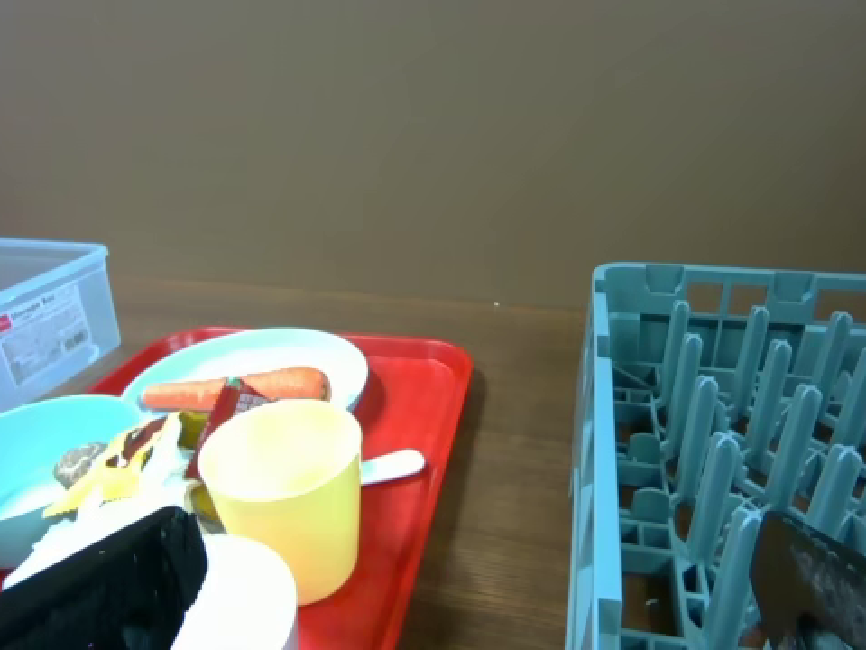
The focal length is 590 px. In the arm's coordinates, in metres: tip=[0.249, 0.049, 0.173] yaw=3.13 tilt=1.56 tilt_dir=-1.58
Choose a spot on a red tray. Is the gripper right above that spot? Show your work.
Red tray: pixel (408, 412)
Going straight down, the gripper lands: below the picture
Gap right in the picture ≈ -0.053 m
Gap up in the picture ≈ 0.308 m
Picture right, in the arm's axes = (cos(yaw), sin(yaw)) = (cos(3.13), sin(3.13)) = (-1.000, 0.012)
Picture up, in the arm's axes = (-sin(yaw), cos(yaw)) = (-0.012, -1.000)
Move = gap right × picture right + gap up × picture up = -0.053 × (-1.000, 0.012) + 0.308 × (-0.012, -1.000) = (0.049, -0.309) m
New position = tip + move = (0.249, 0.049) + (0.049, -0.309) = (0.298, -0.260) m
Length of the move = √(0.049² + (-0.309)²) = 0.313 m
Lined up (within 0.02 m)? 0.313 ≥ 0.02, so no
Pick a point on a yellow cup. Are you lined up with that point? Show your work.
Yellow cup: pixel (280, 461)
Going straight down, the gripper lands: below the picture
Gap right in the picture ≈ -0.105 m
Gap up in the picture ≈ 0.182 m
Picture right, in the arm's axes = (cos(yaw), sin(yaw)) = (cos(3.13), sin(3.13)) = (-1.000, 0.012)
Picture up, in the arm's axes = (-sin(yaw), cos(yaw)) = (-0.012, -1.000)
Move = gap right × picture right + gap up × picture up = -0.105 × (-1.000, 0.012) + 0.182 × (-0.012, -1.000) = (0.103, -0.183) m
New position = tip + move = (0.249, 0.049) + (0.103, -0.183) = (0.352, -0.134) m
Length of the move = √(0.103² + (-0.183)²) = 0.210 m
Lined up (within 0.02 m)? 0.210 ≥ 0.02, so no
